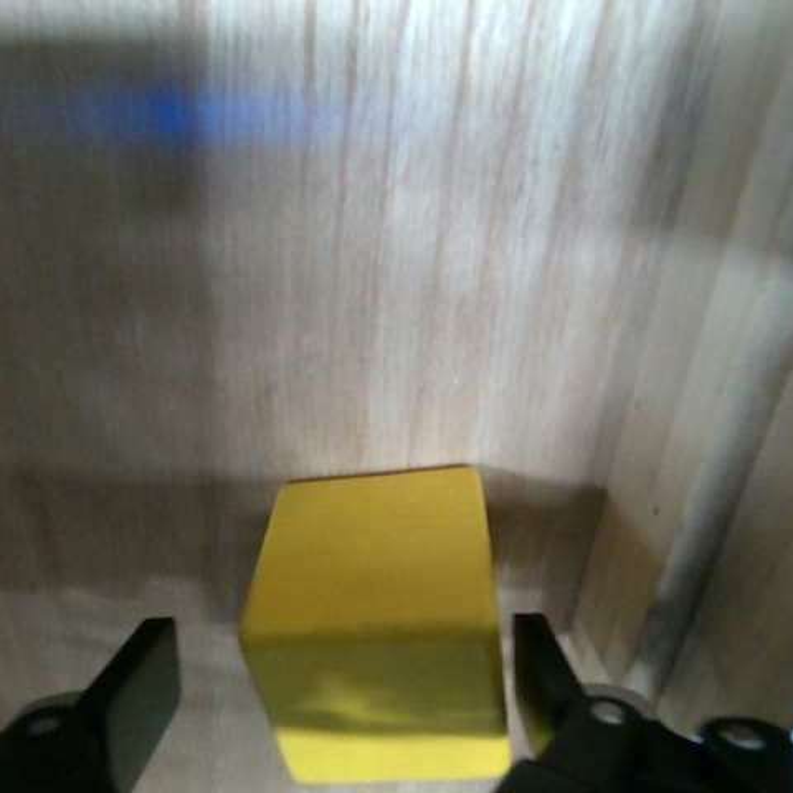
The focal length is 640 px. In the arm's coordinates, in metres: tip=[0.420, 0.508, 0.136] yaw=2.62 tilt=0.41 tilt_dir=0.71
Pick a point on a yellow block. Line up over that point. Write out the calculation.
Yellow block: pixel (374, 618)
Spot straight below the gripper: (345, 631)
Offset right in the image ≈ 0.011 m
Offset up in the image ≈ 0.033 m
Image right, in the arm's axes = (cos(yaw), sin(yaw)) = (cos(2.62), sin(2.62)) = (-0.867, 0.498)
Image up, in the arm's axes = (-sin(yaw), cos(yaw)) = (-0.498, -0.867)
Move = offset right · image right + offset up · image up = 0.011 · (-0.867, 0.498) + 0.033 · (-0.498, -0.867) = (-0.026, -0.023) m
New position = tip + move = (0.420, 0.508) + (-0.026, -0.023) = (0.394, 0.485) m
Distance to move = √((-0.026)² + (-0.023)²) = 0.035 m
Lined up before the move (within 0.02 m)? 0.035 ≥ 0.02, so no
